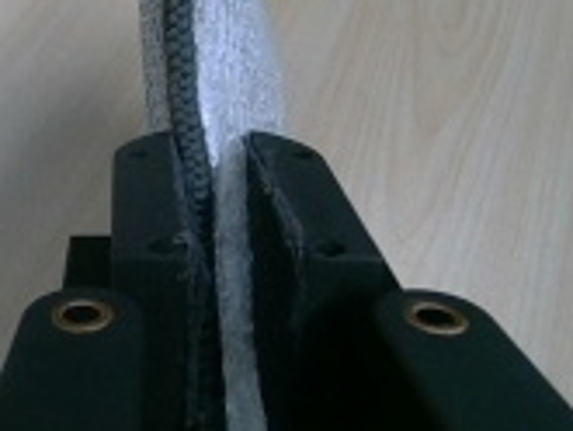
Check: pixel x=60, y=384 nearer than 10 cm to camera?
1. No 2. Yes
2

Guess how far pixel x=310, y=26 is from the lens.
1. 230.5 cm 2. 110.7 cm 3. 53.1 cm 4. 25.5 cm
4

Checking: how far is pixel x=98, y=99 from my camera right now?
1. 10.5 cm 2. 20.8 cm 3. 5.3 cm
2

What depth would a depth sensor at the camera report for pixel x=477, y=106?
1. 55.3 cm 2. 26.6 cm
2

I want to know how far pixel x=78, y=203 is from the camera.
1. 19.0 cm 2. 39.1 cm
1

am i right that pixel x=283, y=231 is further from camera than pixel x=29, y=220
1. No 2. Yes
1

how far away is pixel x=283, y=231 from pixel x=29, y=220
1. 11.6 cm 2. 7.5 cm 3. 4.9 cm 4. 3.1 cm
1

